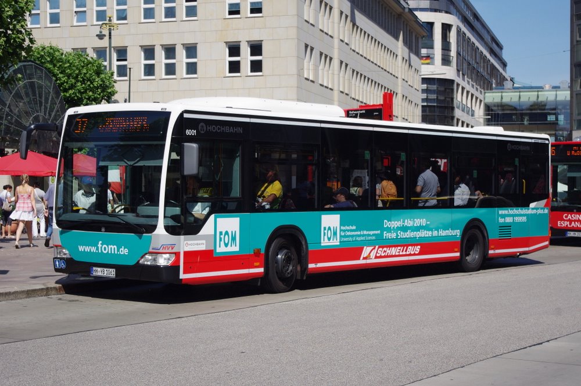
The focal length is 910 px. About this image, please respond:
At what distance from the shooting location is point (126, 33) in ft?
185

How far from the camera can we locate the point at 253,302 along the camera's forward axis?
42.0 feet

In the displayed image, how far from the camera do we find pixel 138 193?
39.9ft

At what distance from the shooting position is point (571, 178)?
2645 centimetres

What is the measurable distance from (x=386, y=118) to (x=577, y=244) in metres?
7.30

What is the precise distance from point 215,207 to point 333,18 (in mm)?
47211

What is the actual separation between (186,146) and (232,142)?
1229 millimetres

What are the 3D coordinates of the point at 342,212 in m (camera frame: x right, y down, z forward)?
(0.85, 0.32, 14.87)

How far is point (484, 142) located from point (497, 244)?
214 centimetres

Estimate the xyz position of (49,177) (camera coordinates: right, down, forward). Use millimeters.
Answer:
(-8894, -578, 33500)

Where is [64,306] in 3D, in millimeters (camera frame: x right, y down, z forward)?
(-3023, 1514, 12148)

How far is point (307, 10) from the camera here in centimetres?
5394

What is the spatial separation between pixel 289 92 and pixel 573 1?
105 ft

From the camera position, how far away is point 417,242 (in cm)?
1645

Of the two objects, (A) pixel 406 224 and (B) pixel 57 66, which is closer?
(A) pixel 406 224

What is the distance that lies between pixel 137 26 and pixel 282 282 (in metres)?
44.8

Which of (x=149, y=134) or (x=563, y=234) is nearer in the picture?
(x=149, y=134)

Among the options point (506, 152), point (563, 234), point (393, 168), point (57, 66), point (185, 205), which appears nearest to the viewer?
point (185, 205)

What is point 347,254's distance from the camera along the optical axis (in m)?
15.0

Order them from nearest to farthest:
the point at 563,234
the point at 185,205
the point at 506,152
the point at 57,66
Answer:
1. the point at 185,205
2. the point at 506,152
3. the point at 563,234
4. the point at 57,66

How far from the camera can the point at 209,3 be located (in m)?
54.2

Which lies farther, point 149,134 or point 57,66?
point 57,66

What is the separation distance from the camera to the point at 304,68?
52875 millimetres
